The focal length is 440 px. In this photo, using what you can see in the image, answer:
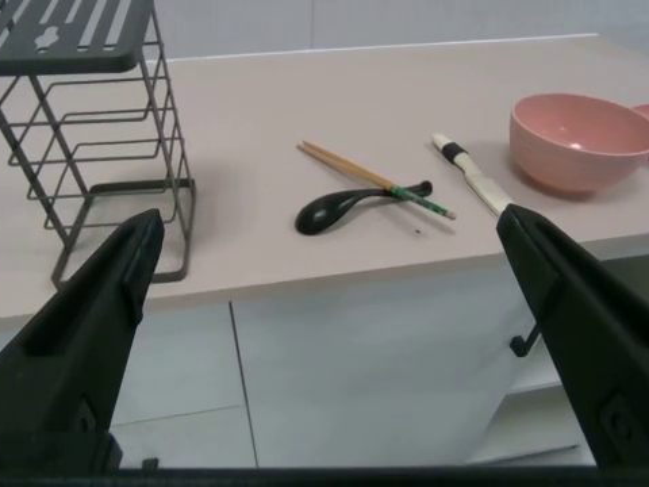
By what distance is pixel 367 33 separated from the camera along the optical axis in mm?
867

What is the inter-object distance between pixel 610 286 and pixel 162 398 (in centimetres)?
50.9

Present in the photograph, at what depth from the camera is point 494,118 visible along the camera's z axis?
0.67m

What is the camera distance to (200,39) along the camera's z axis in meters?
0.81

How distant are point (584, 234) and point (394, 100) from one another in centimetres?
35.8

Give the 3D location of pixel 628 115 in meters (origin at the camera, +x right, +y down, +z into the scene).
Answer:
(0.345, -0.145, 0.525)

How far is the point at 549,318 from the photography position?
0.11 meters

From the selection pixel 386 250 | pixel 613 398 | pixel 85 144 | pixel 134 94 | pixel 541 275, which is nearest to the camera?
pixel 613 398

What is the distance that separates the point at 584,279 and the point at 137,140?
592 millimetres

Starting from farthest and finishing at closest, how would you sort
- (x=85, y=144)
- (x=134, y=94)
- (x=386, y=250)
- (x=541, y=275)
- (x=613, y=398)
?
1. (x=134, y=94)
2. (x=85, y=144)
3. (x=386, y=250)
4. (x=541, y=275)
5. (x=613, y=398)

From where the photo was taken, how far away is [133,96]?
2.269 ft

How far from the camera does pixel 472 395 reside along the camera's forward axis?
0.67 m

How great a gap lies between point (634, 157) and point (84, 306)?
505mm

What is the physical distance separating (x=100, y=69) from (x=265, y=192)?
24.4cm

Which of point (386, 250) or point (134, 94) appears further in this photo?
point (134, 94)

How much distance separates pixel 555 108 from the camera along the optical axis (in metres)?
0.56

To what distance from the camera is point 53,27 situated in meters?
0.29

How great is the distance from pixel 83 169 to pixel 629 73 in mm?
917

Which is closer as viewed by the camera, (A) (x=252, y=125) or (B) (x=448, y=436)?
(A) (x=252, y=125)

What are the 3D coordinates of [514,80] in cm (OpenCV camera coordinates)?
(32.3, -27.9, 78.2)

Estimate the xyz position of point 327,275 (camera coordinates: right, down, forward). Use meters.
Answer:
(0.002, 0.029, 0.404)

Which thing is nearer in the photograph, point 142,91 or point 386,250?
point 386,250

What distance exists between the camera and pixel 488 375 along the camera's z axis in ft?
2.07
